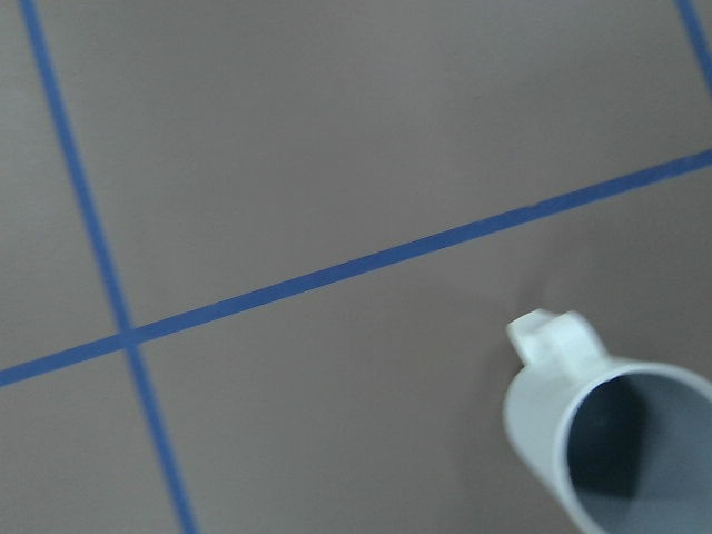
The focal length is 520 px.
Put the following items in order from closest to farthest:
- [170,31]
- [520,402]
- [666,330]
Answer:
[520,402]
[666,330]
[170,31]

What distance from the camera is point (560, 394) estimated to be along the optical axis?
0.790ft

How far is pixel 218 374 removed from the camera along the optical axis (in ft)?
1.068

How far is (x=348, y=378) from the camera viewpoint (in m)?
0.322

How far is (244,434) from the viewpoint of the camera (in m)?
0.323

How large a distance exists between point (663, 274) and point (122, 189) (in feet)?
1.128

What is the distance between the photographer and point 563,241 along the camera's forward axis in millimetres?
321

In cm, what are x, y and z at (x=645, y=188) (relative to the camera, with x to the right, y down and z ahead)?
(18.0, -5.1, 32.1)

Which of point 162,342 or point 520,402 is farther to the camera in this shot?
point 162,342

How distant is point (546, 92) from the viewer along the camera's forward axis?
326 millimetres

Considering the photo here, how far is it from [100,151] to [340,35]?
0.173m

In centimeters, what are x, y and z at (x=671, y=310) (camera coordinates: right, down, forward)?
(19.3, 2.5, 31.7)

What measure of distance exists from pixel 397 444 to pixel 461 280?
0.109 m

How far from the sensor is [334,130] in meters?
0.330

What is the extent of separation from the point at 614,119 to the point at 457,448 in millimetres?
227

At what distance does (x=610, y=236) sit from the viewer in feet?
1.051

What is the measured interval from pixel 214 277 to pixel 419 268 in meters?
0.130

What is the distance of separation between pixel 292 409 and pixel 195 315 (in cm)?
8.5

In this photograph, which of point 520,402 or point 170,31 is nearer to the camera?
point 520,402

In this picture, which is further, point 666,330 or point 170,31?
point 170,31

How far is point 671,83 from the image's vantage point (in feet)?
1.060

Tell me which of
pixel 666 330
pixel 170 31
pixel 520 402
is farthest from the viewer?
pixel 170 31

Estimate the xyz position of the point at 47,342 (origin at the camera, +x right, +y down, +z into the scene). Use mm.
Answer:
(-197, 46, 329)
